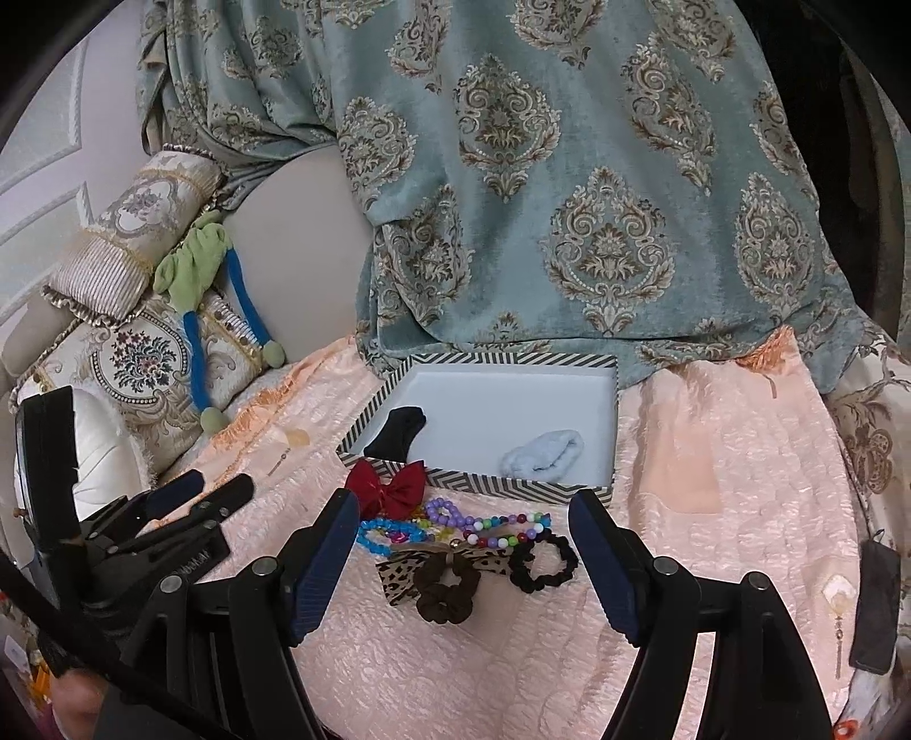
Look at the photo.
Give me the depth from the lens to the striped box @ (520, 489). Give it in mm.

Roughly 338 mm.

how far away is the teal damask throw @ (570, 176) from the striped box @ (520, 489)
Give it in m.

Roughly 0.477 m.

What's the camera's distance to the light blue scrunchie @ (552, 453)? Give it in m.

Roughly 0.343 m.

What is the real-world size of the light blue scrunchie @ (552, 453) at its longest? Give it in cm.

Roughly 7.9 cm.

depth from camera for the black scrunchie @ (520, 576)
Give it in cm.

Roughly 26.9 cm.

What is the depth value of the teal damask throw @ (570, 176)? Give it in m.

Roughly 0.454 m.

